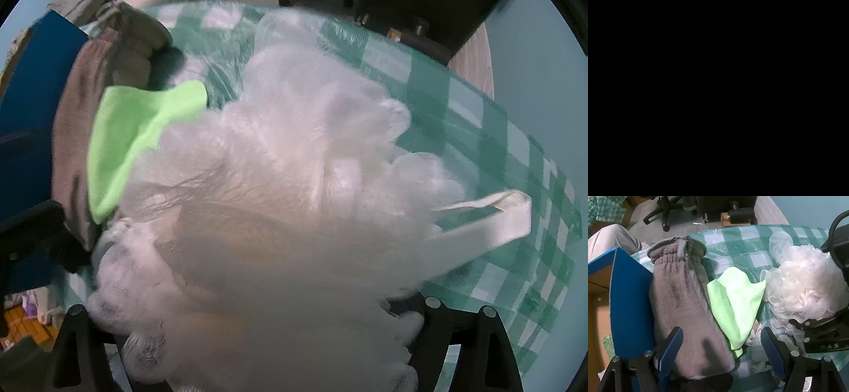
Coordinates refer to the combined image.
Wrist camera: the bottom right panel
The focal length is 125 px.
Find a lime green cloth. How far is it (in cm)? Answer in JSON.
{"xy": [736, 300], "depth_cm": 17.1}
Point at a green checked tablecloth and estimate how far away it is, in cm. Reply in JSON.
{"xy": [742, 243], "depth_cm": 21.3}
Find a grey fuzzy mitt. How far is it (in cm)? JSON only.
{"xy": [683, 304], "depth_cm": 15.5}
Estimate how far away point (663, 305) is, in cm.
14.4
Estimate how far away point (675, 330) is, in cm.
10.1
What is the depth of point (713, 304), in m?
0.153
